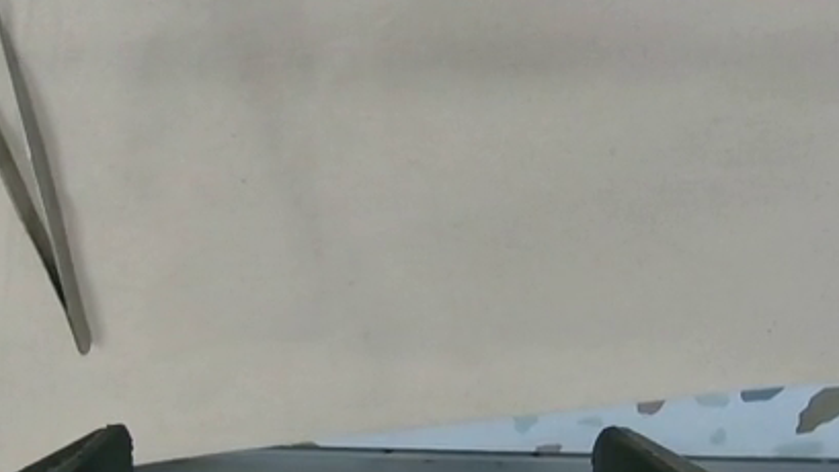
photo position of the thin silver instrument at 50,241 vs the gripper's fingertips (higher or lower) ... higher
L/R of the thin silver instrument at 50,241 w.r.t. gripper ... left
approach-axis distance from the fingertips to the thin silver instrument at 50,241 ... 12.1 cm
